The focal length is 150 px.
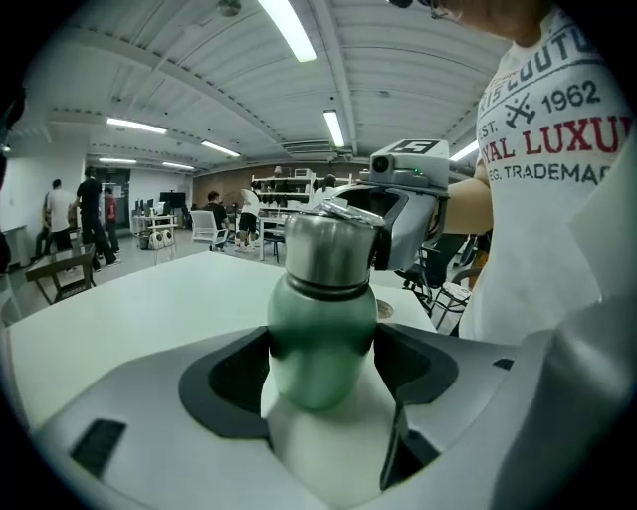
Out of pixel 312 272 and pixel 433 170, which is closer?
pixel 312 272

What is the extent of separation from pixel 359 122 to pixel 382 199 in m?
3.447

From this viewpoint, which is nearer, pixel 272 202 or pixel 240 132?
pixel 240 132

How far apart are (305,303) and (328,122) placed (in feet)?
9.624

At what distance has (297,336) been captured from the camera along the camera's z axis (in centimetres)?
8.5

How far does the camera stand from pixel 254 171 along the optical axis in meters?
4.368

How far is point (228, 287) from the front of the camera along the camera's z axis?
260mm

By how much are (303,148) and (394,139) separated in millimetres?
2336

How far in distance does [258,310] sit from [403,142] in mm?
309

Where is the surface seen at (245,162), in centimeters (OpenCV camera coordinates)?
(-251.9, -309.5, 436.9)

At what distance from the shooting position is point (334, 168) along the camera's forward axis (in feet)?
12.935

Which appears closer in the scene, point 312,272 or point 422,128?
point 312,272

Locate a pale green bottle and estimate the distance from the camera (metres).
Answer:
[321,343], 0.083 metres

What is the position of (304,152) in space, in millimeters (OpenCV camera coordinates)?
(-417, -2753, 3650)

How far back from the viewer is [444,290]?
3.562 ft

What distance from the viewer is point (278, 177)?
13.231 feet

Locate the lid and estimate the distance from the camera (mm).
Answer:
(329,248), 73 mm

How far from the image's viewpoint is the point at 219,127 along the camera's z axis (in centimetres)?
250.1

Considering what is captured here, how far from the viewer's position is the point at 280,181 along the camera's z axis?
3.953 metres
